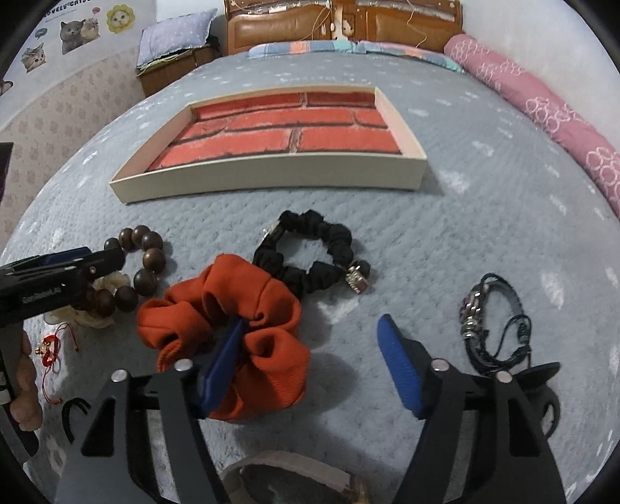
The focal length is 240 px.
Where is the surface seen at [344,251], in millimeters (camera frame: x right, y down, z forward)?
(20, -2, 145)

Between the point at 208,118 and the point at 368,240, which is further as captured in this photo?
the point at 208,118

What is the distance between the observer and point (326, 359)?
0.120 metres

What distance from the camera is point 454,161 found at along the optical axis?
230 mm

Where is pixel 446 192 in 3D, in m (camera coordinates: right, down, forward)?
(0.129, -0.060, 0.197)

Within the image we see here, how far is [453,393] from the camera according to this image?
55 mm

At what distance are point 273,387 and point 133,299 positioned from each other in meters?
0.115

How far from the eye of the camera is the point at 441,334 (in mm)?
123

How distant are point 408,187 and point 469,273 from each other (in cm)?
9.3

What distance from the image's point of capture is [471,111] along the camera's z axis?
0.369 meters

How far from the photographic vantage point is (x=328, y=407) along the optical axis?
0.104m

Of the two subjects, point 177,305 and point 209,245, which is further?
point 209,245

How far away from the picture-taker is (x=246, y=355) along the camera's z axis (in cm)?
10.0

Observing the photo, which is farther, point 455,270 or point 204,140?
point 204,140

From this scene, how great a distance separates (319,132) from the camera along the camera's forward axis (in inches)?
10.50

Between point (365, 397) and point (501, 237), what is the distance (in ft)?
0.571

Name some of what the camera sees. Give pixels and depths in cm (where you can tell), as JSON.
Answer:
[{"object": "orange scrunchie", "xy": [271, 310], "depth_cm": 10.8}, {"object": "dark cord bracelet", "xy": [492, 321]}, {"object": "black scrunchie", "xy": [310, 248], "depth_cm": 16.5}]

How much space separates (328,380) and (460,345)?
0.269 feet
